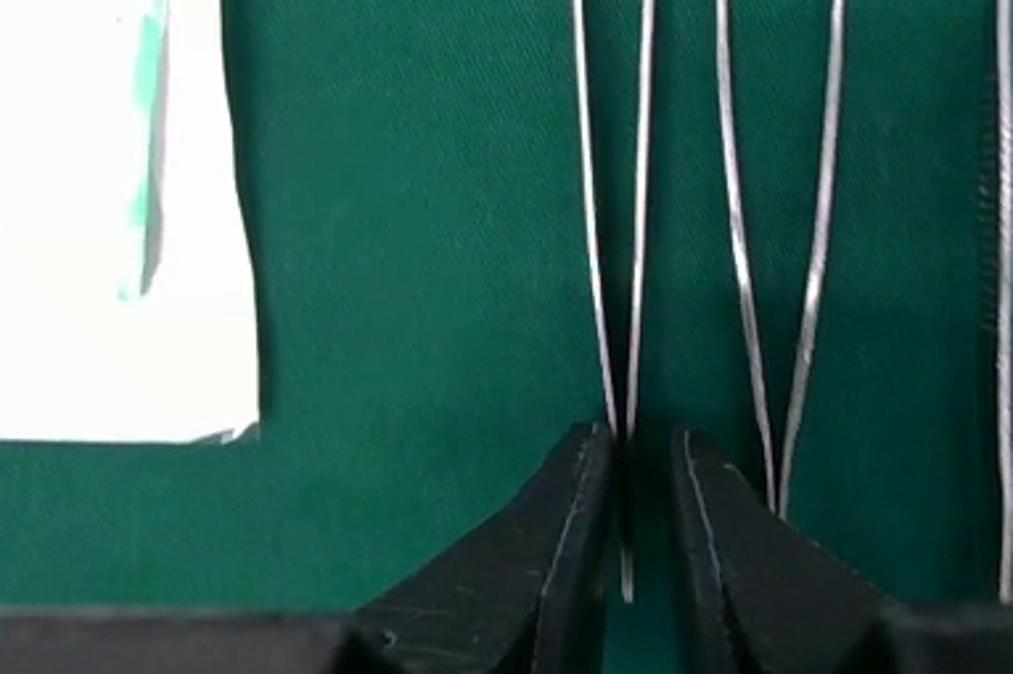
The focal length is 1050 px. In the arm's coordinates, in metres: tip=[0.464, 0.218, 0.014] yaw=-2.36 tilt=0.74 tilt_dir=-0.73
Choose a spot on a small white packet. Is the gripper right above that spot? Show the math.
Small white packet: pixel (54, 265)
Where the gripper would land: (620, 429)
Offset right in the image ≈ -0.084 m
Offset up in the image ≈ 0.024 m
Image right, in the arm's axes = (cos(yaw), sin(yaw)) = (cos(-2.36), sin(-2.36)) = (-0.710, -0.704)
Image up, in the arm's axes = (-sin(yaw), cos(yaw)) = (0.704, -0.710)
Move = offset right × image right + offset up × image up = -0.084 × (-0.710, -0.704) + 0.024 × (0.704, -0.710) = (0.077, 0.042) m
New position = tip + move = (0.464, 0.218) + (0.077, 0.042) = (0.541, 0.260) m
Distance to move = √(0.077² + 0.042²) = 0.088 m
Lined up (within 0.02 m)? 0.088 ≥ 0.02, so no
